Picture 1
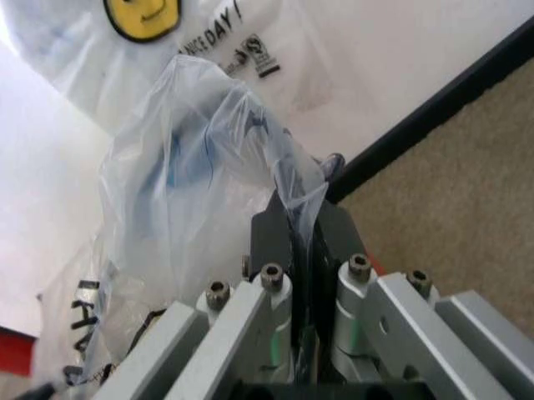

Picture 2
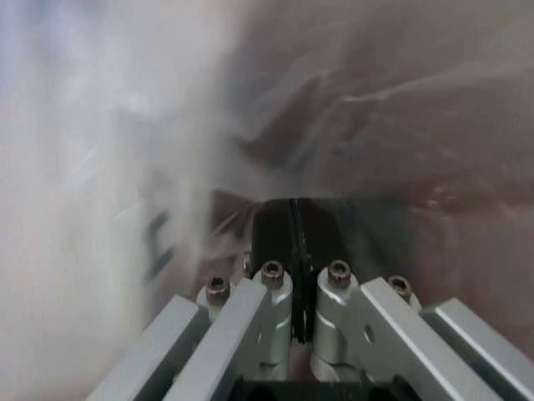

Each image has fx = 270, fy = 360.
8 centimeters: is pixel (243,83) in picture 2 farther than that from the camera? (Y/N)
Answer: Y.
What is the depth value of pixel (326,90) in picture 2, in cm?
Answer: 15.1 centimeters.
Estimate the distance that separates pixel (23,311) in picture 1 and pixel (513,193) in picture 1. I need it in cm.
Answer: 100.4 centimeters.
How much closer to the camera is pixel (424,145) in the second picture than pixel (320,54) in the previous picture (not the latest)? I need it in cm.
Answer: 11.8 centimeters.
